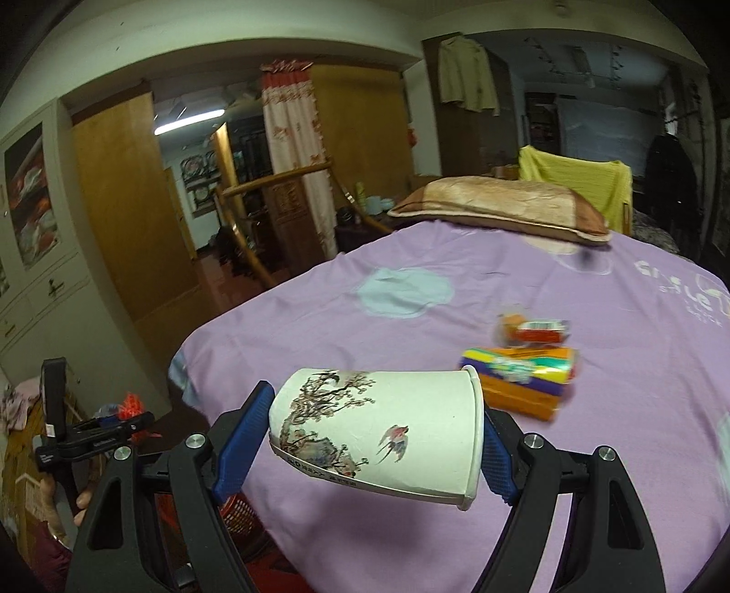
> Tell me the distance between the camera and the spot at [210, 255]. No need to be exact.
427 centimetres.
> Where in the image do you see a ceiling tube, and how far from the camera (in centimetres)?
[189, 122], 227 centimetres
